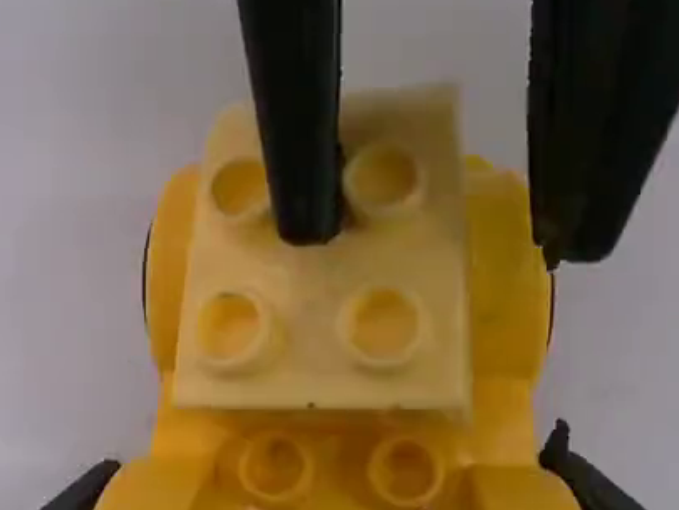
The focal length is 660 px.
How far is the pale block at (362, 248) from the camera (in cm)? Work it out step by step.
Actual size: about 3.3 cm
Edge pixels: (188, 248), (465, 248)
Size in pixels = 465 - 188 = 277 px
Depth = focal length * actual size / size in pixels = 660 * 3.3 / 277 = 7.9 cm
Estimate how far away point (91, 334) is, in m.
0.118
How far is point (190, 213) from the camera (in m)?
0.090
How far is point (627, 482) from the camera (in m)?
0.104
